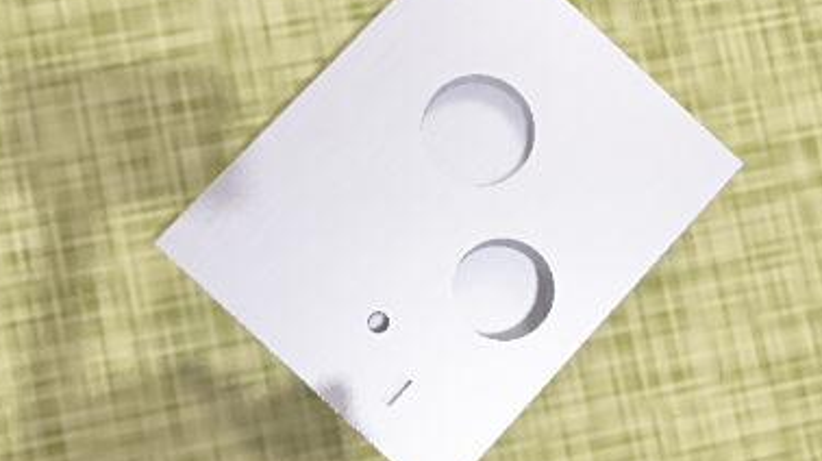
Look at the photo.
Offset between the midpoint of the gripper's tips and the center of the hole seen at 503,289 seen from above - 78 mm
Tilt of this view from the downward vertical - 10°
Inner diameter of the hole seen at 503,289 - 36 mm
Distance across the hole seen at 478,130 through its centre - 40 mm
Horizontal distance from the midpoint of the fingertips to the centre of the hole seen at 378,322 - 65 mm
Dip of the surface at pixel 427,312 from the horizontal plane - 0°
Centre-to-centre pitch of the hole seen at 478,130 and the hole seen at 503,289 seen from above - 57 mm
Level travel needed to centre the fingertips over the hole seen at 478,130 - 131 mm
